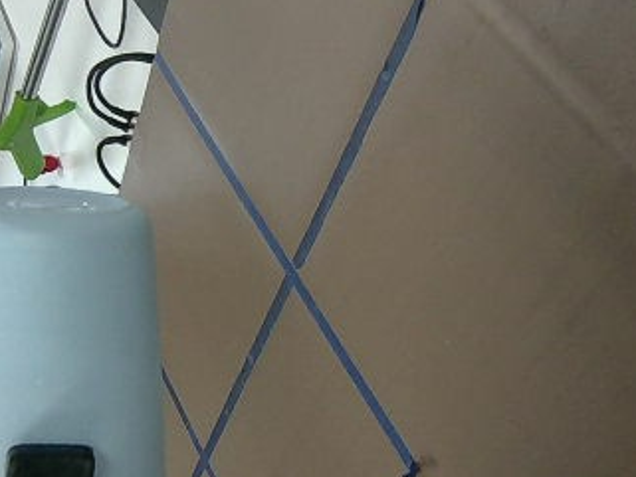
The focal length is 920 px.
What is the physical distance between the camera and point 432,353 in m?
0.510

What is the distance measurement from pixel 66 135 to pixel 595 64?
0.860m

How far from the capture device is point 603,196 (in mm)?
401

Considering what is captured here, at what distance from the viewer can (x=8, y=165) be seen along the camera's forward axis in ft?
4.452

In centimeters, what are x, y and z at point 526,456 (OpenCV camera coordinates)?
(10.3, 10.8, 46.4)

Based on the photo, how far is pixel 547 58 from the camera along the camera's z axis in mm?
413

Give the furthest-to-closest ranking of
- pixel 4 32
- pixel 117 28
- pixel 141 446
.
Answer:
pixel 4 32 > pixel 117 28 > pixel 141 446

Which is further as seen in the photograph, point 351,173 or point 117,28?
point 117,28

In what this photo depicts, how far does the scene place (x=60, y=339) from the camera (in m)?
0.266

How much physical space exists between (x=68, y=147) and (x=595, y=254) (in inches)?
33.56

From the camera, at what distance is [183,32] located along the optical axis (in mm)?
688

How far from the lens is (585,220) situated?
0.411 meters

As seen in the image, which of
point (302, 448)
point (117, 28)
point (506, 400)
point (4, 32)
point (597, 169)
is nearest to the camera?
point (597, 169)

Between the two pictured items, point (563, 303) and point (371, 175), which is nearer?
point (563, 303)

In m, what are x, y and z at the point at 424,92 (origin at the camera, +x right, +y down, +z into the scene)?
(0.056, -0.077, 0.481)

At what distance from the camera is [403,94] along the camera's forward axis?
19.54 inches

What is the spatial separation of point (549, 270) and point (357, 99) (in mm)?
160

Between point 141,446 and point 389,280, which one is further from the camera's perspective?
point 389,280

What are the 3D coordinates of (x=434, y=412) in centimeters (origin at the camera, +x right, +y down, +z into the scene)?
(6.5, 9.7, 51.7)

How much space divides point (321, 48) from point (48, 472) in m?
0.346

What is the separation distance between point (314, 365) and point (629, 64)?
0.308 m

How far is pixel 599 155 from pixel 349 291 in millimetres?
206

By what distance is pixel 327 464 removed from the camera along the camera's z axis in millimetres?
617
